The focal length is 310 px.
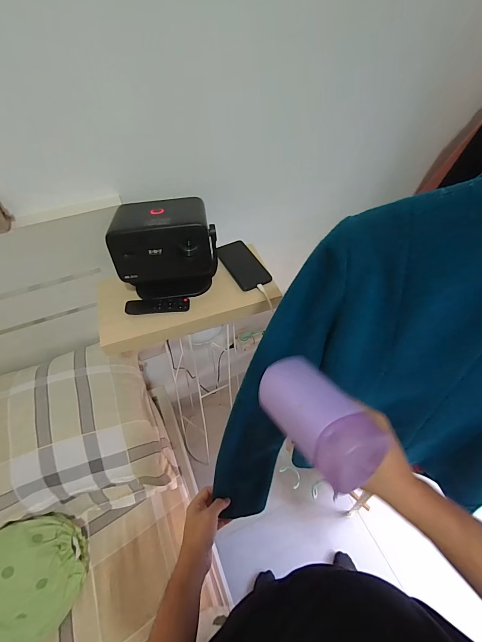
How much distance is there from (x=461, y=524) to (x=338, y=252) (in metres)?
0.316

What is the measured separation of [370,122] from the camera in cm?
95.8

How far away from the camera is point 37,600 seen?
621 millimetres

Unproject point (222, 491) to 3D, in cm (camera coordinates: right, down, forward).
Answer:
(-3.5, 31.8, 57.5)

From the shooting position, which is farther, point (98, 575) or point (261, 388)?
point (98, 575)

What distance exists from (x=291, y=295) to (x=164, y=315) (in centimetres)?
38.2

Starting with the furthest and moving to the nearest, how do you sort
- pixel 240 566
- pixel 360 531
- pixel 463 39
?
pixel 240 566, pixel 360 531, pixel 463 39

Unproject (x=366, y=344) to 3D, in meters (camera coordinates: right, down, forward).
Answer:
(0.163, 0.031, 0.400)

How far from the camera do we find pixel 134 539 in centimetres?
78.0

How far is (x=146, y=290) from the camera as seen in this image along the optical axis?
0.687 metres

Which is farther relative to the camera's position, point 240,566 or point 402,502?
point 240,566

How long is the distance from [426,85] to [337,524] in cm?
180.4

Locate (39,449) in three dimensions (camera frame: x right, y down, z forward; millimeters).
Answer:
(-448, 285, 684)

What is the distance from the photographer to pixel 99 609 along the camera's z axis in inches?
27.41

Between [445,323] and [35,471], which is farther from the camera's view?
[35,471]

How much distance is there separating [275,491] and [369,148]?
159.7cm

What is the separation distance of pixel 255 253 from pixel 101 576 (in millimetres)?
855

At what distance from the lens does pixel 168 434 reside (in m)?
1.116

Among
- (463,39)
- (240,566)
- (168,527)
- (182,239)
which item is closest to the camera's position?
(182,239)

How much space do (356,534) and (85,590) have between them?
45.98 inches

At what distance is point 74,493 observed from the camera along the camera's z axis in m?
0.707

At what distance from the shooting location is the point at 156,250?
1.885ft

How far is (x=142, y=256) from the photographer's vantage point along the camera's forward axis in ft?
1.900
